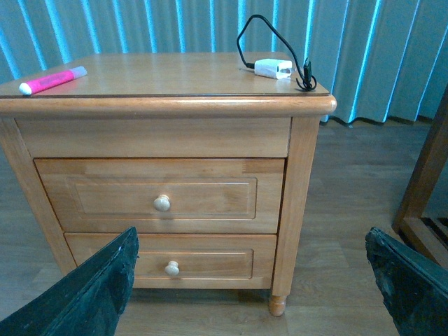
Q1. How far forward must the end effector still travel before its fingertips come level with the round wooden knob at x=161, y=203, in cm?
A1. 27 cm along the approach axis.

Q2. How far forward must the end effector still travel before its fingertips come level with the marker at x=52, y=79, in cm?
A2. 33 cm along the approach axis.

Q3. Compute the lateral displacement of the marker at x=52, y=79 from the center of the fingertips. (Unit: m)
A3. Around 0.25 m left.

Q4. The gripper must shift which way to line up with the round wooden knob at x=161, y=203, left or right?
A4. From what I can see, left.

